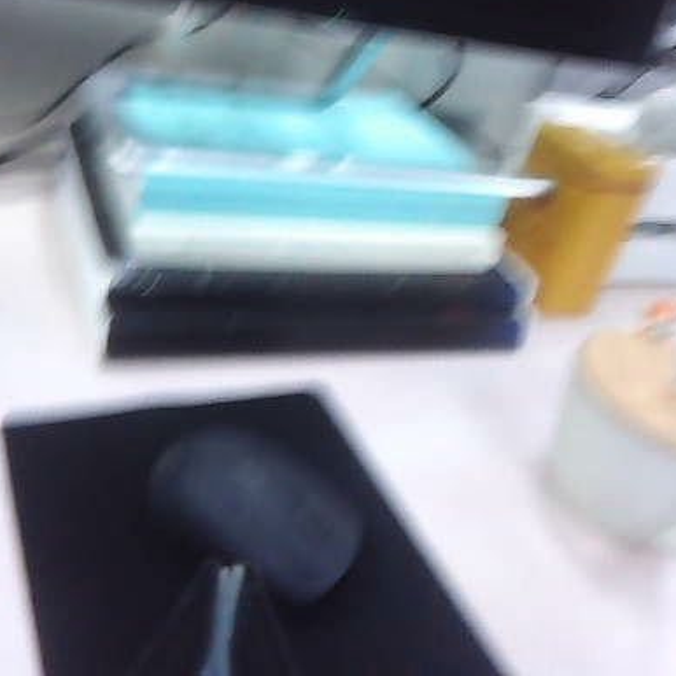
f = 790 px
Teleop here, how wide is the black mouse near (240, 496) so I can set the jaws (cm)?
5.4
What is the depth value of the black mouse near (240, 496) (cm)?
33.8
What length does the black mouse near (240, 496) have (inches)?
3.7
